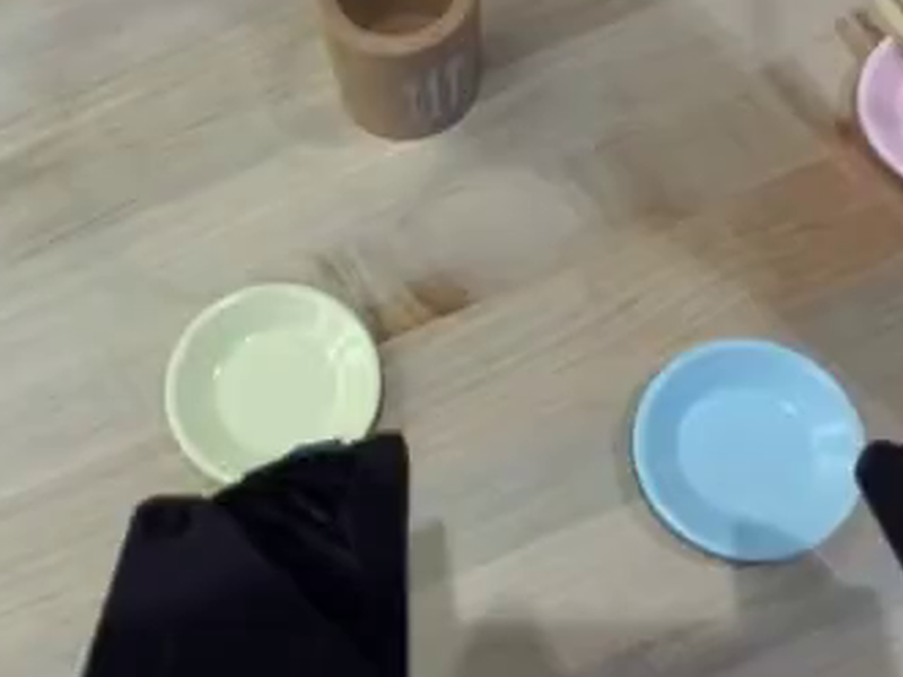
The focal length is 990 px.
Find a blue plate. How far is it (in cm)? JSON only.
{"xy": [743, 424], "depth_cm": 35.4}
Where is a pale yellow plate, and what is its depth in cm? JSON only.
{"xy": [271, 372], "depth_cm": 37.2}
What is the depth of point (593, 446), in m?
0.36
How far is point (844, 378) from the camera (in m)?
0.36
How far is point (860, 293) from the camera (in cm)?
37.0
